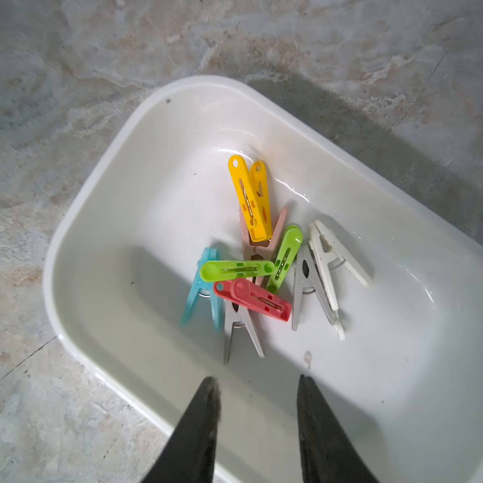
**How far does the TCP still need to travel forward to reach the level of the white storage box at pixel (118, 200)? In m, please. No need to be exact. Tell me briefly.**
Still 0.10 meters.

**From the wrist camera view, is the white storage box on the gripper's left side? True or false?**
True

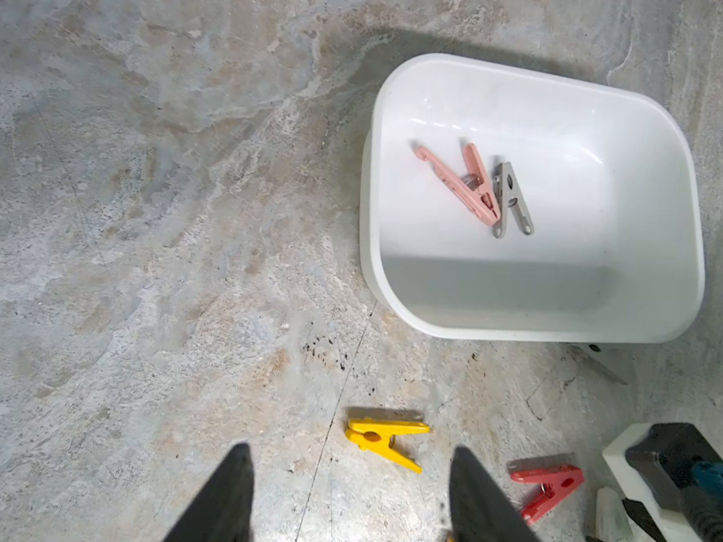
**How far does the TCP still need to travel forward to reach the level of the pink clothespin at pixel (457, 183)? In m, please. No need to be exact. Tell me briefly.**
Still 0.23 meters.

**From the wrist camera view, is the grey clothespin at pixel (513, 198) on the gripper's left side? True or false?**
False

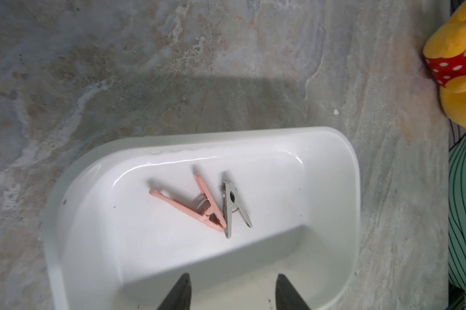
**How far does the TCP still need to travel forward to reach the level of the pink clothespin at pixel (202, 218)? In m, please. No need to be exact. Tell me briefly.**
Still 0.08 meters.

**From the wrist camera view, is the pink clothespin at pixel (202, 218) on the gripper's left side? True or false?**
True

